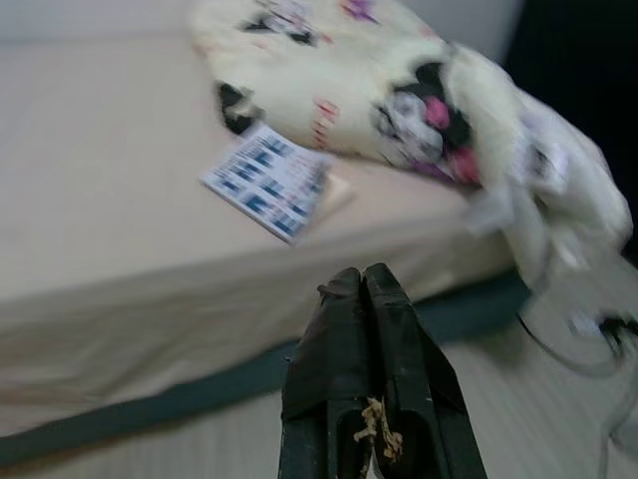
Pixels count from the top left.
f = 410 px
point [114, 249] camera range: 21.7 inches
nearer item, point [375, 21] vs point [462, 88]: point [462, 88]
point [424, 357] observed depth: 2.8 inches
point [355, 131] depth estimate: 25.9 inches
